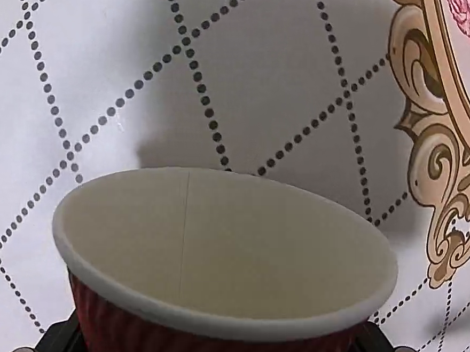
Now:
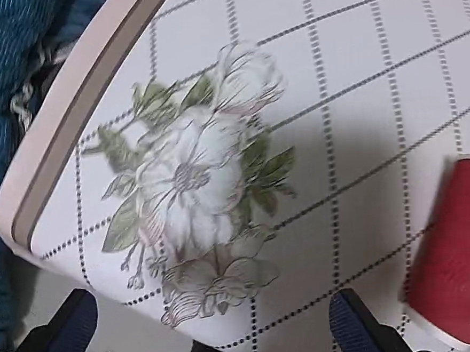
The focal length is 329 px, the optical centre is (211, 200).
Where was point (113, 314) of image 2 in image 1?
hidden
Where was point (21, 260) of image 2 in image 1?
out of view
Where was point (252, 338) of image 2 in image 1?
out of view
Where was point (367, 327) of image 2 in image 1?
on the gripper
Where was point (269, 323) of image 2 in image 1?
out of view
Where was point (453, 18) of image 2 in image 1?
out of view
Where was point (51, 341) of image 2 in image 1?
on the gripper
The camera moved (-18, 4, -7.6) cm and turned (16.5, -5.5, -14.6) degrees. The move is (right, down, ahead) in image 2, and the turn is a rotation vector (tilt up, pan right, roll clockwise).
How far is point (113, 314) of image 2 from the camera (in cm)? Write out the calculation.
Same point in image 1: hidden, so can't triangulate
Estimated depth ≈ 95.4 cm
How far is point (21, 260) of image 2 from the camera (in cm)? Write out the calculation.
Same point in image 1: out of view, so can't triangulate
Estimated depth ≈ 94.9 cm
